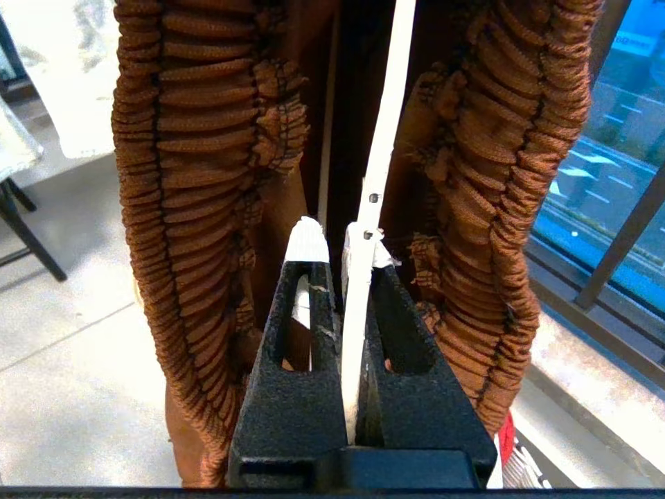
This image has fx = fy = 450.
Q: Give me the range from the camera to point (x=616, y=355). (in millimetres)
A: 632 millimetres.
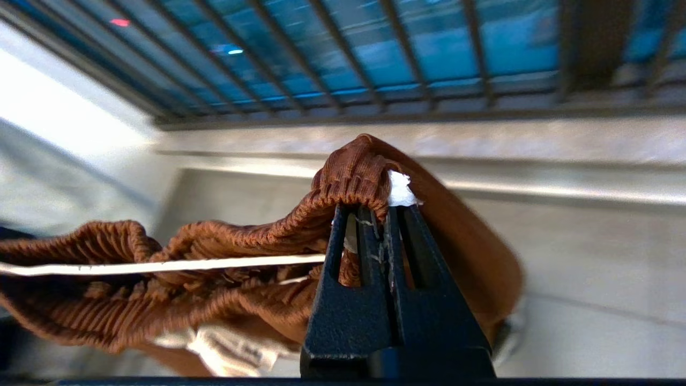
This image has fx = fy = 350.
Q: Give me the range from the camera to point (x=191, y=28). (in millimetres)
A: 864 millimetres.
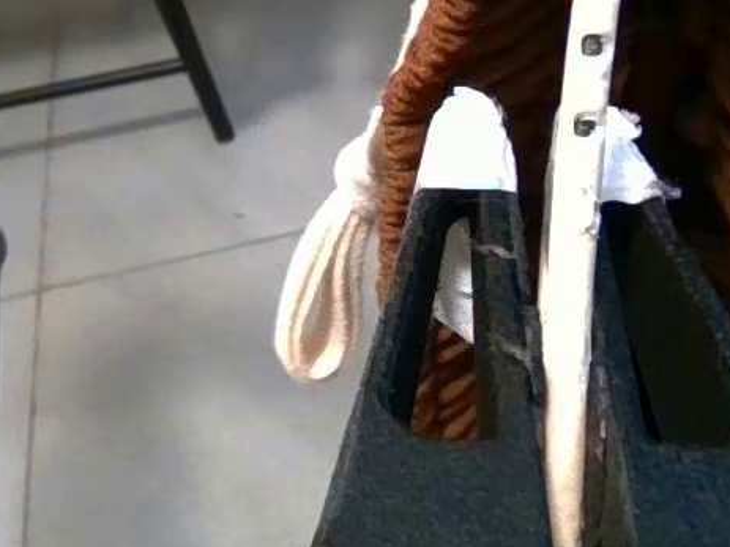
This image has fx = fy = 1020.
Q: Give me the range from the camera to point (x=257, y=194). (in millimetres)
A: 1317 millimetres.
